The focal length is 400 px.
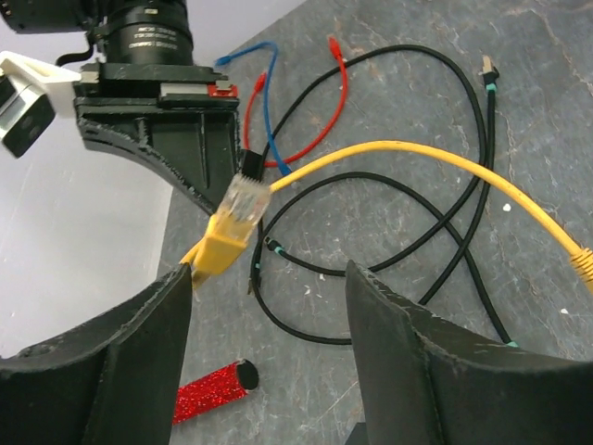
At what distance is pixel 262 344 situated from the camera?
0.488 metres

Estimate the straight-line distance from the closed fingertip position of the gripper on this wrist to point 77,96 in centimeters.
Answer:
18.1

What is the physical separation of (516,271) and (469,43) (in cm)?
26.4

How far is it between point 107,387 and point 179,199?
0.694 m

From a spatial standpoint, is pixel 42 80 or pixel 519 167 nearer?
pixel 42 80

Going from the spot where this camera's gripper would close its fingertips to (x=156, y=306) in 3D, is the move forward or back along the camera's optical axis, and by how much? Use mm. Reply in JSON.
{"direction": "back", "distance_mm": 51}

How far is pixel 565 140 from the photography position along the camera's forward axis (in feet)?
1.174

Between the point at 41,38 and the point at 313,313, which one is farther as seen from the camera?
the point at 41,38

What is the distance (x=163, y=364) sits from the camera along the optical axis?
9.7 cm

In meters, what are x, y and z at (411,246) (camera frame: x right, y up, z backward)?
(0.114, -0.024, -0.404)

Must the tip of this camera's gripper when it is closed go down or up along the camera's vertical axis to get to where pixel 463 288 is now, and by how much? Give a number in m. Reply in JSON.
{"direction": "down", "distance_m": 0.041}

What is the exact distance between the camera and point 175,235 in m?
0.696

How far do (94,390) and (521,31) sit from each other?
497mm

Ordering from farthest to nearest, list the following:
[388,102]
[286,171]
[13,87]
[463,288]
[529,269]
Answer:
1. [286,171]
2. [388,102]
3. [463,288]
4. [529,269]
5. [13,87]

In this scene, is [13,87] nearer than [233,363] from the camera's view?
Yes

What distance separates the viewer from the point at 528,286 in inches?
13.22

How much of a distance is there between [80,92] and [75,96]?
0.010m

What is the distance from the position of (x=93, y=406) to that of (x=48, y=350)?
19 mm

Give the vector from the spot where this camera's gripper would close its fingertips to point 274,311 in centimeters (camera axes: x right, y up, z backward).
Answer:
(-1.7, -9.0, -34.6)

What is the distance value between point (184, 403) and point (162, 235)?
0.333 meters

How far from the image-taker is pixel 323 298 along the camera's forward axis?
0.457 meters

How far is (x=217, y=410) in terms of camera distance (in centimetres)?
49.6

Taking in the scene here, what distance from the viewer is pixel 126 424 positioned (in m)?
0.073

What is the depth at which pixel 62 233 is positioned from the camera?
60.6cm

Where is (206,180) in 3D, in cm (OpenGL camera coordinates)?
(-6.0, 2.8, -26.3)

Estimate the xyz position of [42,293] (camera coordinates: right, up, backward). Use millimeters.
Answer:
(-372, -104, -563)

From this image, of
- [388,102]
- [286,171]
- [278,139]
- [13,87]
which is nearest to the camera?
[13,87]
